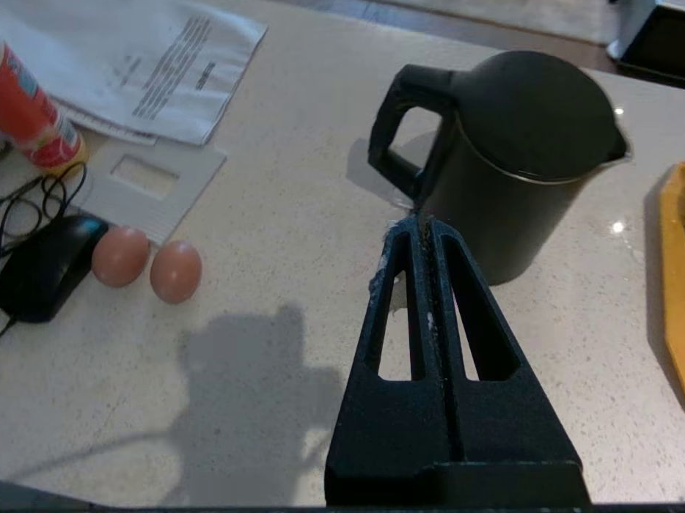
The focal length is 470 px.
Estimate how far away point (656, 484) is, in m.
0.408
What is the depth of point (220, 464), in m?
0.397
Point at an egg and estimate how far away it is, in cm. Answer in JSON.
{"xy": [174, 272], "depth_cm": 43.3}
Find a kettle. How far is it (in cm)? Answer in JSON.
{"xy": [529, 136], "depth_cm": 32.7}
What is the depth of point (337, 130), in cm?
55.3
